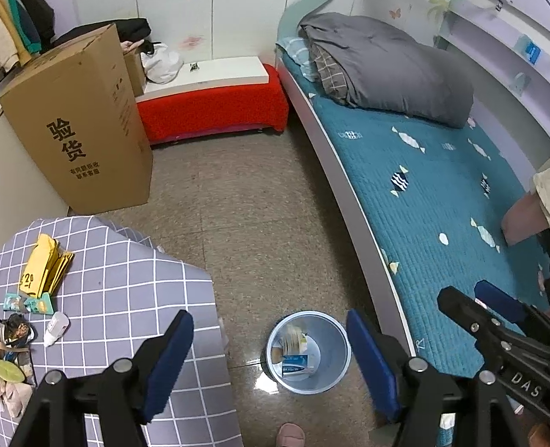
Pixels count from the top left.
- Report the depth value at the small white bottle near (x=57, y=327). Use cm.
- 22.1 cm
- Straight-line distance, the teal cover near (x=435, y=200) to the red bench near (x=212, y=107) (cm)?
- 109.8 cm
- what is distance between the tall cardboard box near (x=85, y=124) and the checked table near (x=131, y=284)
Use cm.
- 81.4 cm
- Looking at this photo, what's the depth of the small pale blue bin near (x=329, y=371) (cm)?
- 71.2 cm
